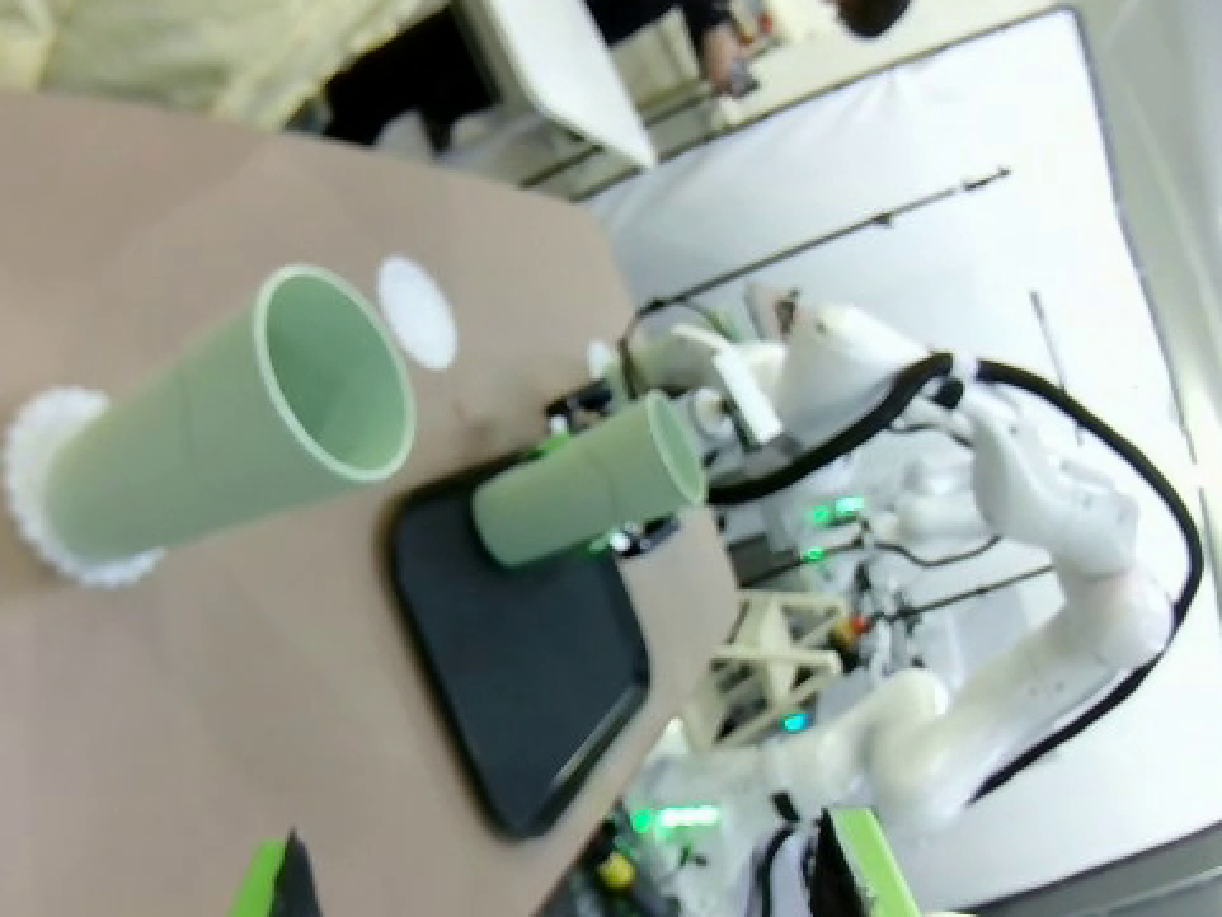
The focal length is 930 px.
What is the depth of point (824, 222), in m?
2.93
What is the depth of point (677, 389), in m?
0.77
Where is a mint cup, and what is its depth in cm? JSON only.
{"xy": [209, 473], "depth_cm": 33.9}
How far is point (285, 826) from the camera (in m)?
0.46
